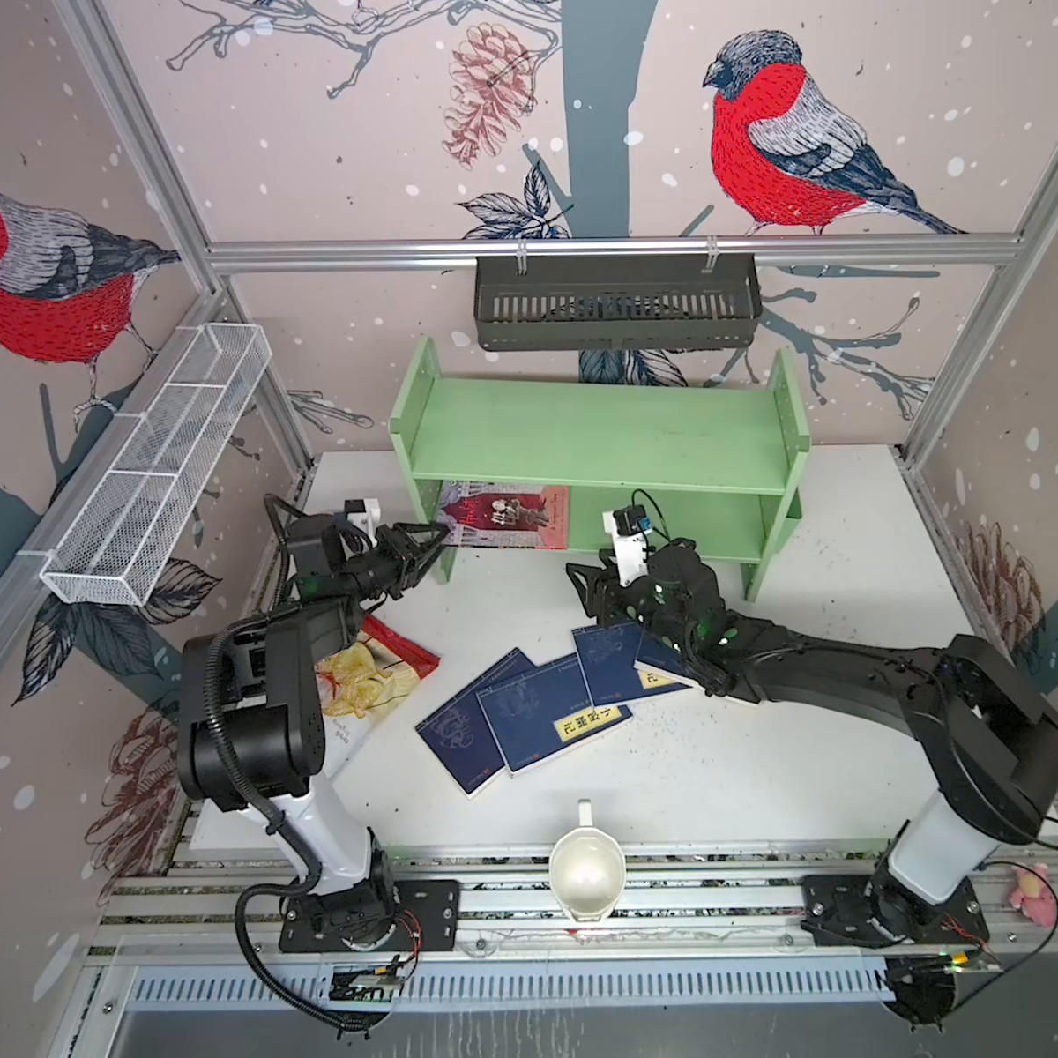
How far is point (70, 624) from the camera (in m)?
0.72
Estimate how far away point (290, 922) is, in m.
0.74
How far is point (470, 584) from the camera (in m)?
1.05
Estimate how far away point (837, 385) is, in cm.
115.9
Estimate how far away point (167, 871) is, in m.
0.80
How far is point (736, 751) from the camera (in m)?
0.88
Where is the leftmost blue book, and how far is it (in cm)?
(458, 733), 87.6 cm
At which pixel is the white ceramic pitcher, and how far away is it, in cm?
(587, 865), 76.6 cm
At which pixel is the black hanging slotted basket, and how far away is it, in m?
(523, 301), 0.953 m
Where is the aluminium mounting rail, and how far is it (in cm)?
(1033, 910), 72.9 cm
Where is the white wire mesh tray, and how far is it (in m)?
(133, 510), 0.744 m
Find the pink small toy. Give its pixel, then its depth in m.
(1031, 892), 0.738 m
